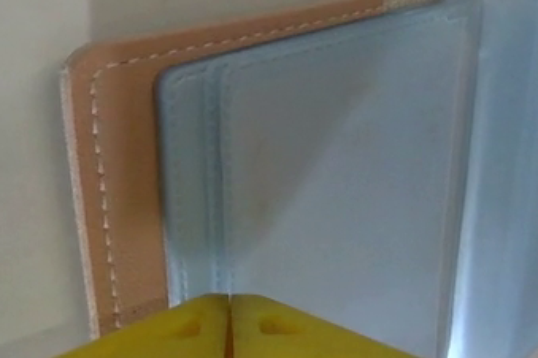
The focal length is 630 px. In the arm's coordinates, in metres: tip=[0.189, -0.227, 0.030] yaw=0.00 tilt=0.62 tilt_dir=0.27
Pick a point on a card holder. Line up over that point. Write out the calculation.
Card holder: pixel (400, 173)
Going straight down, the gripper lands at: (200, 299)
Offset right in the image ≈ 0.045 m
Offset up in the image ≈ 0.010 m
Image right, in the arm's axes = (cos(yaw), sin(yaw)) = (cos(0.00), sin(0.00)) = (1.000, 0.000)
Image up, in the arm's axes = (-sin(yaw), cos(yaw)) = (0.000, 1.000)
Move = offset right × image right + offset up × image up = 0.045 × (1.000, 0.000) + 0.010 × (0.000, 1.000) = (0.045, 0.010) m
Target = tip + move = (0.189, -0.227) + (0.045, 0.010) = (0.234, -0.217) m
Length of the move = √(0.045² + 0.010²) = 0.046 m
Lined up before the move (within 0.02 m)? 0.046 ≥ 0.02, so no
